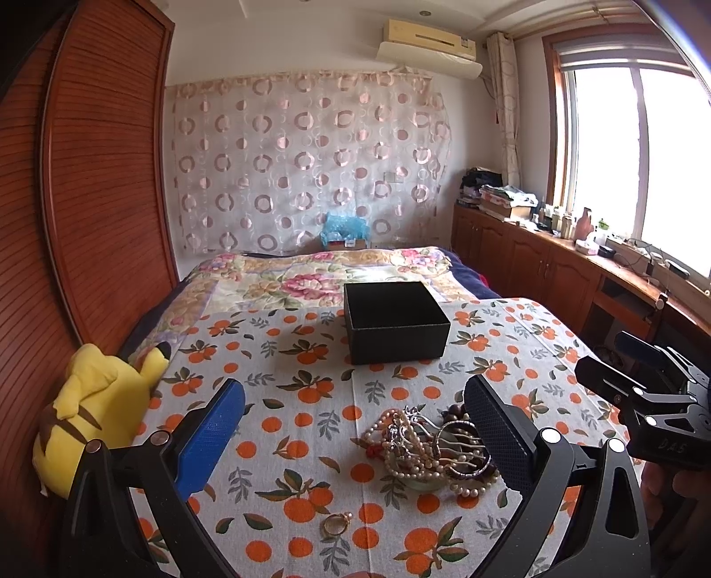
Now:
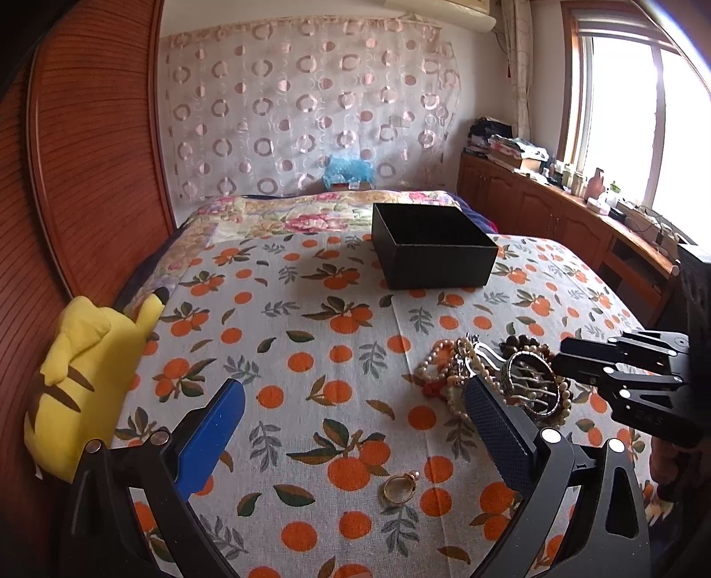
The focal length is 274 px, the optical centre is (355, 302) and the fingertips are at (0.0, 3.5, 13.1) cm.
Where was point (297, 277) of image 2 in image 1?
[275, 351]
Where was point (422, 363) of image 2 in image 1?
[369, 430]
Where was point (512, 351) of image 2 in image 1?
[449, 420]
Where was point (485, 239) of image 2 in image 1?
[440, 316]
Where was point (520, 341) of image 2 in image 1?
[460, 410]
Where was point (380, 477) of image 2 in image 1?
[322, 515]
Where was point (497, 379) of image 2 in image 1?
[428, 444]
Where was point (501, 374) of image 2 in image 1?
[433, 440]
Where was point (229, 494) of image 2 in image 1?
[211, 516]
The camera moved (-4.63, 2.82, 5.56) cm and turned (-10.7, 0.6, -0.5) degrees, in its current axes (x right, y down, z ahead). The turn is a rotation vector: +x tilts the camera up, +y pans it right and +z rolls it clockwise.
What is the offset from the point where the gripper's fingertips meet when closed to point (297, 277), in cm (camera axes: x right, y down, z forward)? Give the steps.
In image 1: (275, 351)
Lens distortion: too large to triangulate
Estimated depth ≈ 31.7 cm
Right of the camera ≈ -6.9 cm
Down from the camera ≈ -3.0 cm
From the fingertips = (right, down, depth) - fingertips = (-6.9, -3.0, 31.7) - (0.0, 3.5, 13.1) = (-6.9, -6.5, 18.6) cm
If I closed now, would that point be between the fingertips? no
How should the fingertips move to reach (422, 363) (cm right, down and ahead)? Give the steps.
In image 1: (369, 430)
Lens distortion: small
With the camera's turn undone = (369, 430) rotated by (10.7, -0.6, 0.5) degrees = (364, 372)
Disparity in x = 364 - 422 = -58 px
Pixels from centre = 364 - 355 = 9 px
Depth = (focal length · move right - pixels from centre · move ahead) / disparity = (274 · (-4.63) - 9 · 5.56) / (-58) = (-1268.62 - 50.04) / (-58) = -1318.66 / (-58) = 22.7 cm
Right of the camera ≈ 5.8 cm
Down from the camera ≈ 5.3 cm
From the fingertips = (right, down, depth) - fingertips = (5.8, 5.3, 22.7) - (0.0, 3.5, 13.1) = (5.8, 1.8, 9.6) cm
If I closed now, would that point be between the fingertips? no
